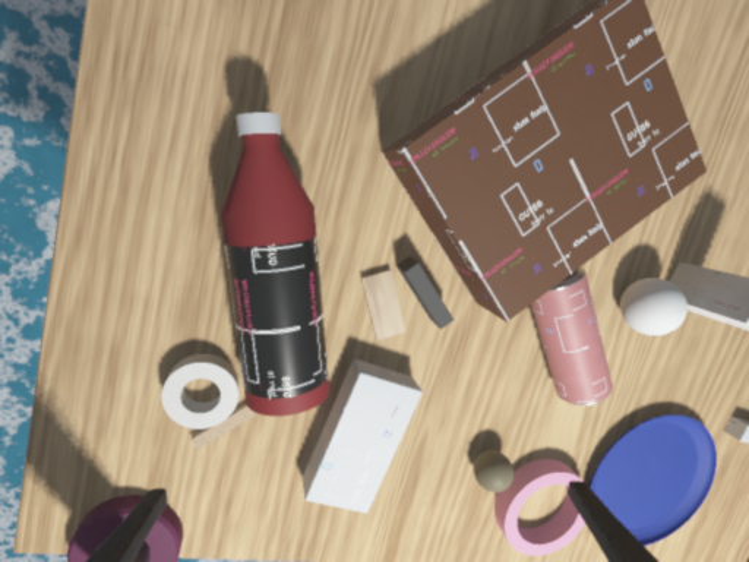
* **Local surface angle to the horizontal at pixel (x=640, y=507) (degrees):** 0
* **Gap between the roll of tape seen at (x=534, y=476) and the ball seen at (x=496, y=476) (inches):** 0.8
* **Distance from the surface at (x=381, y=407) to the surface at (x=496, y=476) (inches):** 5.7
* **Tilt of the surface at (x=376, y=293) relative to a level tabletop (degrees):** 0
